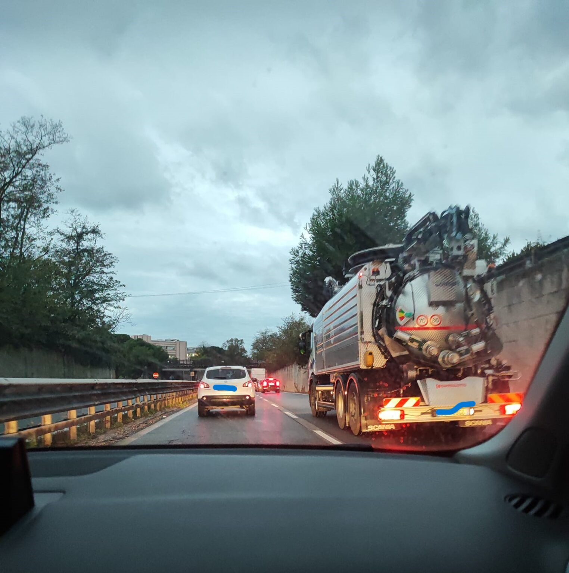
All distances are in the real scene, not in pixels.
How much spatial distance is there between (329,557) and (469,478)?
3.84 feet

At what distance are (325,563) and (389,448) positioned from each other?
75.3 inches

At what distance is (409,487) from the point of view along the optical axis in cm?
305

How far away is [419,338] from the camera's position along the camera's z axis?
9.28 meters

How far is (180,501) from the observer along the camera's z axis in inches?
110

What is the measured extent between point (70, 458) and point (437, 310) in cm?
682

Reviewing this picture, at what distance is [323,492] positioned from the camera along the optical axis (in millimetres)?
2953

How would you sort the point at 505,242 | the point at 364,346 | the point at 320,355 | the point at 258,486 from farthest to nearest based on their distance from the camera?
1. the point at 320,355
2. the point at 364,346
3. the point at 505,242
4. the point at 258,486

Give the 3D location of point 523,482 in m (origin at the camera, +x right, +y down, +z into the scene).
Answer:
(1.18, 0.97, 2.87)

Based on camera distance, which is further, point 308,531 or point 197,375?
point 197,375

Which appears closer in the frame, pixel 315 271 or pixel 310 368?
pixel 310 368

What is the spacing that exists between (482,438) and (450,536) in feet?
4.52

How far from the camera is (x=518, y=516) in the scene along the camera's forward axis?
263cm

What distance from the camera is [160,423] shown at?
536 inches

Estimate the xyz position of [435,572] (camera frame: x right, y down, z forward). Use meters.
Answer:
(0.58, 1.10, 2.22)

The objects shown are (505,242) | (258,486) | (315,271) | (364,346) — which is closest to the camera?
(258,486)

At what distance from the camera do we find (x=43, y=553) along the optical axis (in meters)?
2.28

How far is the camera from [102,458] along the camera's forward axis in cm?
357

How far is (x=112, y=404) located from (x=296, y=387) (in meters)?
47.1

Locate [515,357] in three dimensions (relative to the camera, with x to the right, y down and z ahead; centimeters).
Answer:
(308, 95, 774)

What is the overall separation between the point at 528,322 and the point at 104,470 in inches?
209

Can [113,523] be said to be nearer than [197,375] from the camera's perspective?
Yes

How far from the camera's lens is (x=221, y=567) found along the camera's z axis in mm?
2189
